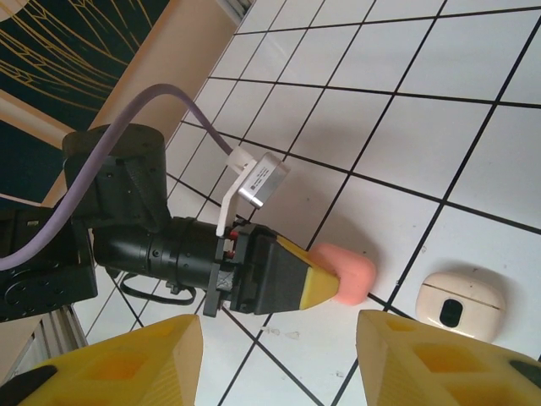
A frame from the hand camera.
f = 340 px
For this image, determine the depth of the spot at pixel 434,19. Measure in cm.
It's roughly 36.7 cm from the lens.
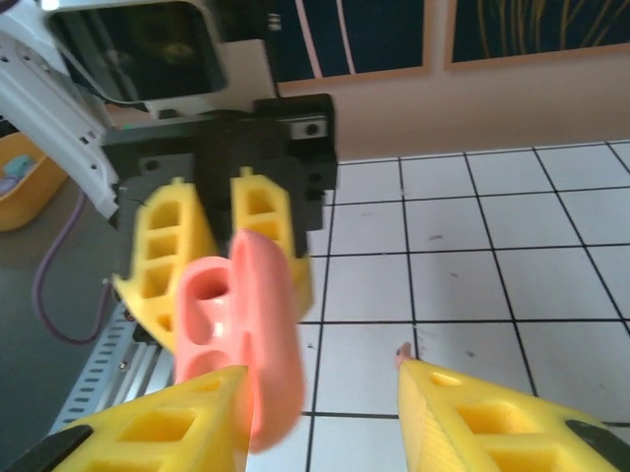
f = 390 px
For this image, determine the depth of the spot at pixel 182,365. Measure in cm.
It's roughly 11.3 cm from the lens.
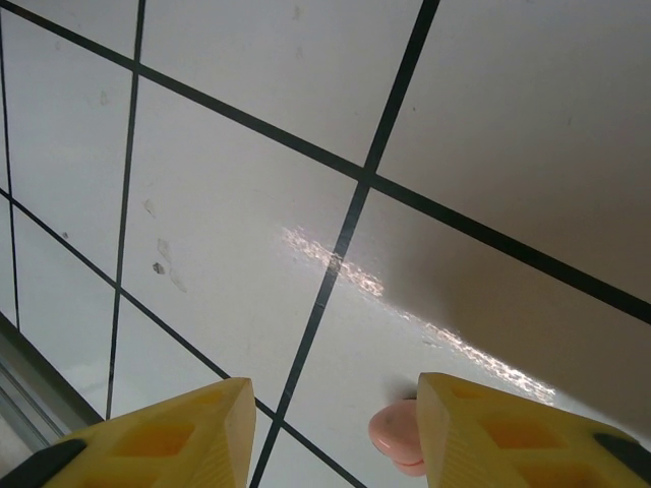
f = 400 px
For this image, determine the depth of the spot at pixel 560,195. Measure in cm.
It's roughly 8.6 cm from the lens.
